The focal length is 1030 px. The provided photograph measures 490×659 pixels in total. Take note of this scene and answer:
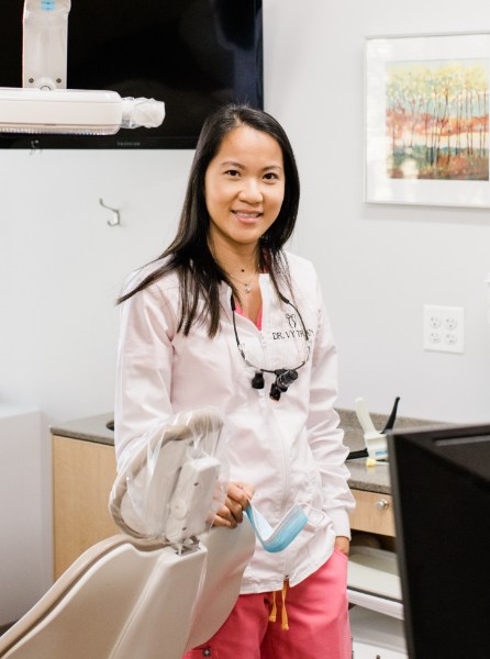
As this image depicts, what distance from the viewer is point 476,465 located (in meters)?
0.78

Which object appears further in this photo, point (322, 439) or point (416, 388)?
point (416, 388)

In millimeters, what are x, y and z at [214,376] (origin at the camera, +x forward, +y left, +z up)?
(1717, 50, -78)

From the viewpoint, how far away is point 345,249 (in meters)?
2.91

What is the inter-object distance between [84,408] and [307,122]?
1.29 meters

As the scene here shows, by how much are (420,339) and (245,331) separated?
3.71ft

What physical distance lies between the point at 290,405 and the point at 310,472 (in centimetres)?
12

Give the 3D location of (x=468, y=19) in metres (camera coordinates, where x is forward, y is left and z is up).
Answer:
(2.64, -0.57, 0.80)

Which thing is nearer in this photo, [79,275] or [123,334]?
[123,334]

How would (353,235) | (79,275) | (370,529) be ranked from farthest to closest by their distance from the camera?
1. (79,275)
2. (353,235)
3. (370,529)

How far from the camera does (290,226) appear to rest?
1.94 metres

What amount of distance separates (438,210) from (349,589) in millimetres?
1014

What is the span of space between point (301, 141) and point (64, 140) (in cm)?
68

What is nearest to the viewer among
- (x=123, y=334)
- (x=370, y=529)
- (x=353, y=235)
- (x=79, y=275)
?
(x=123, y=334)

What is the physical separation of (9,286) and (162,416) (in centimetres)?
218

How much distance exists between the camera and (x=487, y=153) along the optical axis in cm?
263

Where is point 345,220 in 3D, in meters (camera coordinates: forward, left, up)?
(2.90, -0.28, 0.31)

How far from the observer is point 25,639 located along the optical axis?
1257 mm

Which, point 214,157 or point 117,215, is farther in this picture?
point 117,215

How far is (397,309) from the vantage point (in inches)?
112

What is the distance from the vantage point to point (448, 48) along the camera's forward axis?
2650mm

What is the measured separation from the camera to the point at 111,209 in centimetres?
337

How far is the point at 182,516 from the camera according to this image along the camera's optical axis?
1.30 m
